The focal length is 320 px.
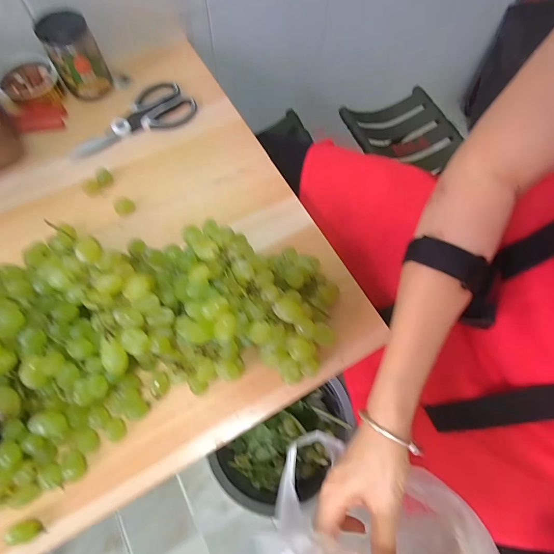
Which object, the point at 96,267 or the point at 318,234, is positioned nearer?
the point at 96,267

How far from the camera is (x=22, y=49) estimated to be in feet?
1.551

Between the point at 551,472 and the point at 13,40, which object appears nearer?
the point at 551,472

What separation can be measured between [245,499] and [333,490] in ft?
1.124

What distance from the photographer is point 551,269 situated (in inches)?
11.47

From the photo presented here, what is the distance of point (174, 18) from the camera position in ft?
1.714

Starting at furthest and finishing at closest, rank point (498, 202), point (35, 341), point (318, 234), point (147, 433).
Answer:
point (318, 234) → point (147, 433) → point (35, 341) → point (498, 202)

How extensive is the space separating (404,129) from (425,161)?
4.28 inches

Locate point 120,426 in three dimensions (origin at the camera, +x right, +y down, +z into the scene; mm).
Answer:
(-157, 149, 325)

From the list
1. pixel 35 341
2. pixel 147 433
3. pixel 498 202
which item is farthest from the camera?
pixel 147 433

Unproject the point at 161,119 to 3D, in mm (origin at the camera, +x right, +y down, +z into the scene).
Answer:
(-173, -234, 484)

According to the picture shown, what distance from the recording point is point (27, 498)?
0.299 meters

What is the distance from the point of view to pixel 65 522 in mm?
300

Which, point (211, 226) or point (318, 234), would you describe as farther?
point (318, 234)

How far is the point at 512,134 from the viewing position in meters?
0.221

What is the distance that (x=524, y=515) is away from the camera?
0.329 m

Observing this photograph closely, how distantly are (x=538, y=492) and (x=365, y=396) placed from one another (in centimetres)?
22.9

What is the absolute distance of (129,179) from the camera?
44.3 cm

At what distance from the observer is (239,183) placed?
45.5 centimetres

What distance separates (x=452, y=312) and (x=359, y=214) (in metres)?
0.210

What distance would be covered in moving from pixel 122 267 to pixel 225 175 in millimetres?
209

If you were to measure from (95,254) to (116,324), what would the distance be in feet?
0.251

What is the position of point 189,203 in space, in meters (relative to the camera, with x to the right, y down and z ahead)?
(-0.120, -0.101, 0.445)
